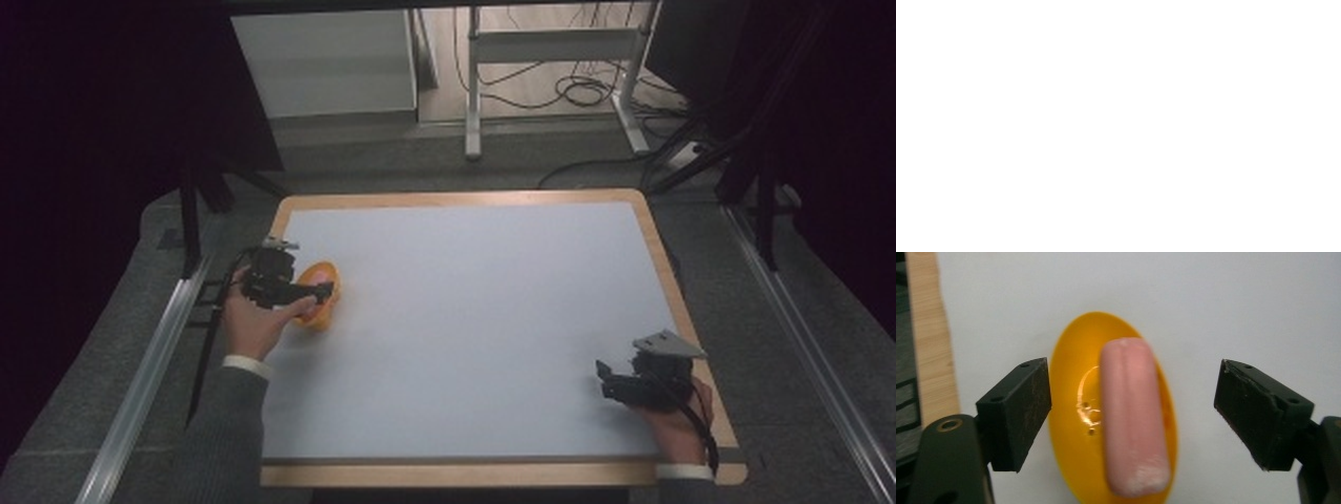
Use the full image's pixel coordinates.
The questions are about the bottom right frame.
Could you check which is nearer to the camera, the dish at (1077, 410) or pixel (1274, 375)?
the dish at (1077, 410)
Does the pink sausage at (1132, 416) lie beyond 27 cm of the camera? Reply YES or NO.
NO
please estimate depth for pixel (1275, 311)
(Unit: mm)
~227 mm
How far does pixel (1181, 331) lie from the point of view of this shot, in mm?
~214 mm
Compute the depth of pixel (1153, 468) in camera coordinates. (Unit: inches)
~4.2 in
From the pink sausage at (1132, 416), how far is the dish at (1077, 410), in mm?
~56 mm
